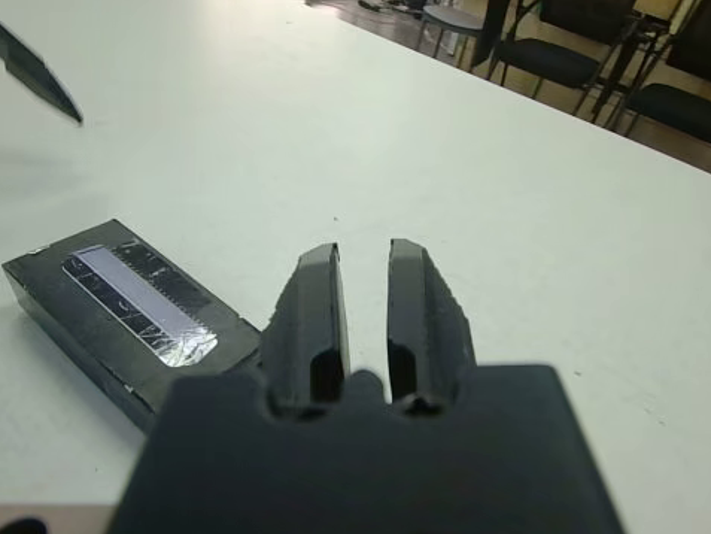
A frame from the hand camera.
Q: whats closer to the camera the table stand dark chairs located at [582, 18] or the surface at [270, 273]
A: Pretty sure it's the surface at [270, 273].
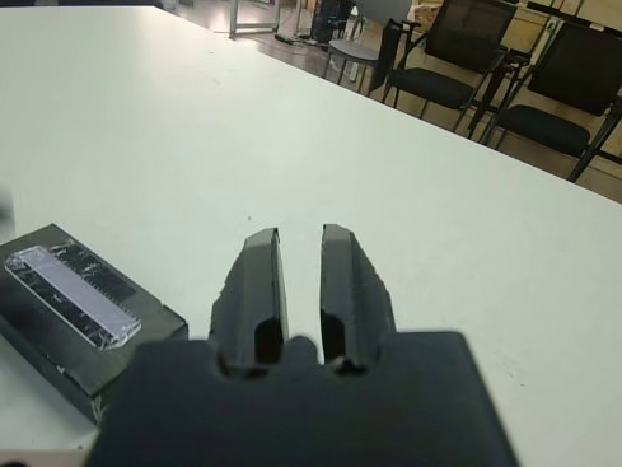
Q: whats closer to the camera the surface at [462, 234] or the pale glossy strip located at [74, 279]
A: Pretty sure it's the pale glossy strip located at [74, 279].
